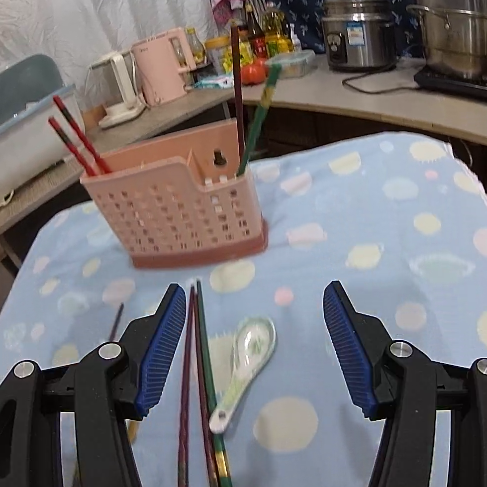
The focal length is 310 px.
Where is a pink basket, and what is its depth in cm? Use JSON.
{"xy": [176, 209], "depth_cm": 32.2}
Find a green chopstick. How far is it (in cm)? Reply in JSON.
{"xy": [253, 132], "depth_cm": 27.3}
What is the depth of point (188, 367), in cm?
26.3
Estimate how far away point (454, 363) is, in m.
0.193
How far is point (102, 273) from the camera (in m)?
0.396
